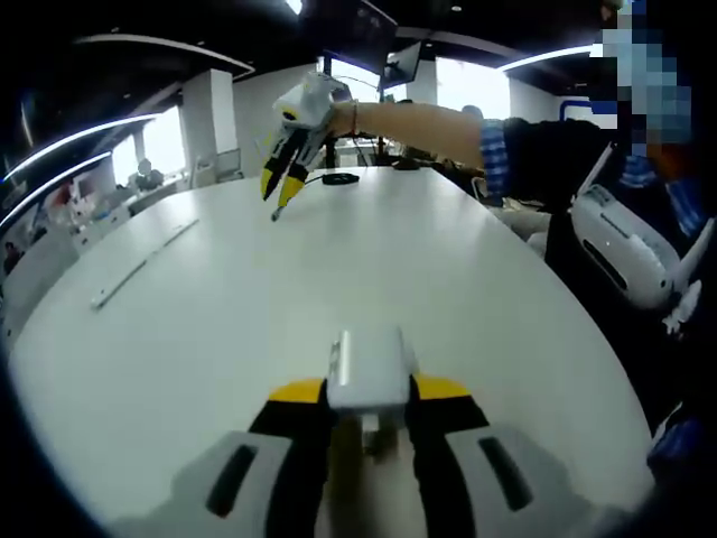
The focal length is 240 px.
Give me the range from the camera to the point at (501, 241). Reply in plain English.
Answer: Around 26.5 cm.
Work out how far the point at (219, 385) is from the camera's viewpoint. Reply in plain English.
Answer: It's 11.5 cm away.
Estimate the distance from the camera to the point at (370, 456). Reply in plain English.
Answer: Roughly 8.5 cm.
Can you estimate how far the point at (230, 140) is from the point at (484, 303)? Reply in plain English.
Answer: approx 498.7 cm
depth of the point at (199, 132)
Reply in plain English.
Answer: It's roughly 298.5 cm from the lens.
